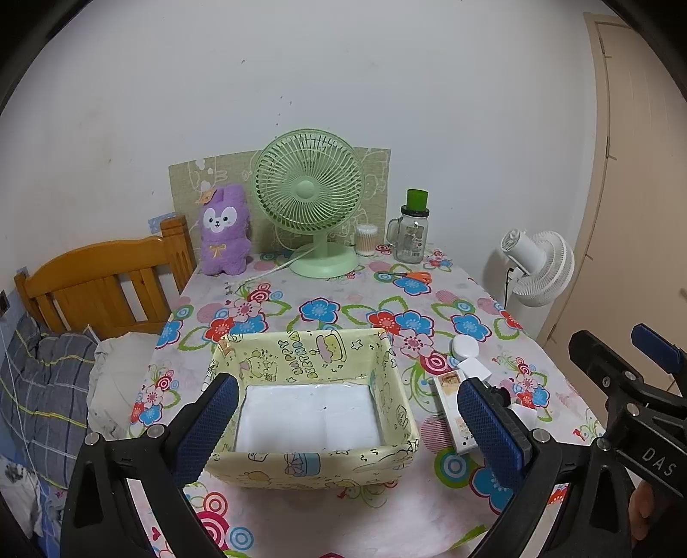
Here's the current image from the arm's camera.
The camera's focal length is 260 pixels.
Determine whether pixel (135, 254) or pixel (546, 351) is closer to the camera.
Pixel (135, 254).
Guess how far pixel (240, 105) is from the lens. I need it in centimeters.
Approx. 47.6 cm.
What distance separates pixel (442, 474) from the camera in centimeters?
Approx. 23.8 cm.
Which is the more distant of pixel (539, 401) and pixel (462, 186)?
Pixel (462, 186).
